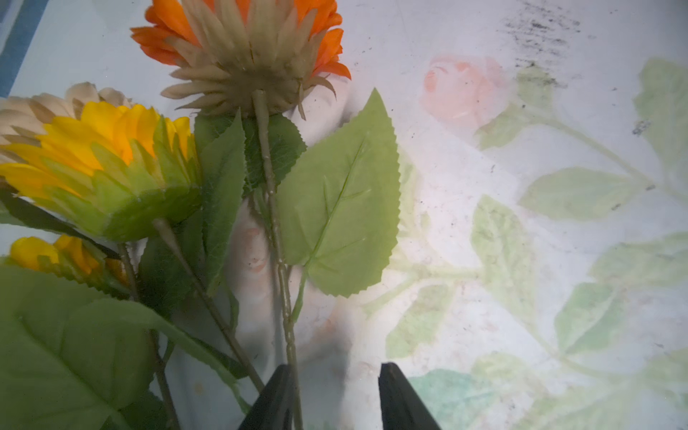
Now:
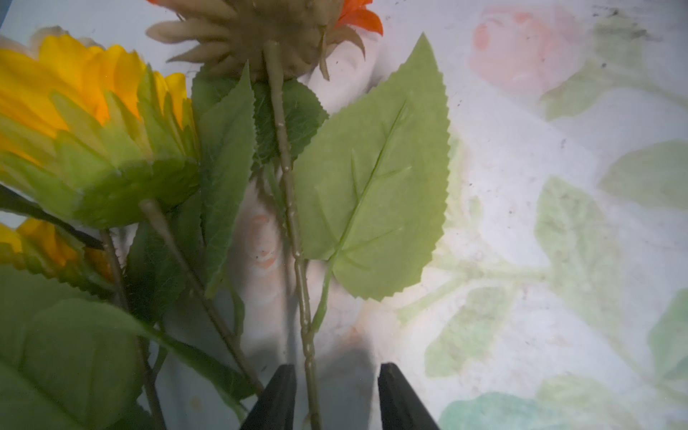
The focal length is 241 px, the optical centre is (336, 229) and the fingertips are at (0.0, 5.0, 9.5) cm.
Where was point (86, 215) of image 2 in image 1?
[112, 233]
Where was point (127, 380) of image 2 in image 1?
[141, 368]
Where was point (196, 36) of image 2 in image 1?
[199, 91]
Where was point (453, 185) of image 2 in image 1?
[407, 203]
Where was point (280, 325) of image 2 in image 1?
[269, 320]
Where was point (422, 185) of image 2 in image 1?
[380, 204]
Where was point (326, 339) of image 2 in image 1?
[307, 330]
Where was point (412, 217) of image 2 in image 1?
[373, 230]
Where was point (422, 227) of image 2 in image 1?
[380, 237]
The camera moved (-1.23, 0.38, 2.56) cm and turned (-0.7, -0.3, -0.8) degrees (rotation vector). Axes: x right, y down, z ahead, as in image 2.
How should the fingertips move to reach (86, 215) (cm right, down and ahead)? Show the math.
Match in image 1: (112, 233)
Lens distortion: small
With the camera's turn undone = (112, 233) rotated by (0.7, 0.3, 0.8) degrees = (114, 227)
Disparity in x = 114 - 86 = 28 px
Pixels from centre = 114 - 336 = -222 px
Depth = (focal length × move right - pixels from centre × move ahead) / disparity = (241 × (-1.23) - (-222) × 2.56) / 28 = (-296.43 - (-568.32)) / 28 = 271.89 / 28 = 9.7 cm
Right of the camera = (x - centre x) × depth / focal length = (86 - 336) × 9.7 / 241 = -10.1 cm
Down from the camera = (y - centre y) × depth / focal length = (215 - 229) × 9.7 / 241 = -0.6 cm
From the fingertips = (right, down, depth) - fingertips = (-10.1, -0.6, 9.7) - (0.0, 5.0, 9.5) = (-10.1, -5.6, 0.2) cm
Between the fingers? no
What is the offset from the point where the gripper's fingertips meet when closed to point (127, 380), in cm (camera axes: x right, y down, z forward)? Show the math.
Match in image 1: (141, 368)
Lens distortion: small, but non-square pixels can throw off triangulation
Depth ≈ 11.2 cm
Right of the camera ≈ -9.8 cm
Down from the camera ≈ 6.6 cm
From the fingertips = (right, down, depth) - fingertips = (-9.8, 6.6, 11.2) - (0.0, 5.0, 9.5) = (-9.8, 1.6, 1.7) cm
Between the fingers? no
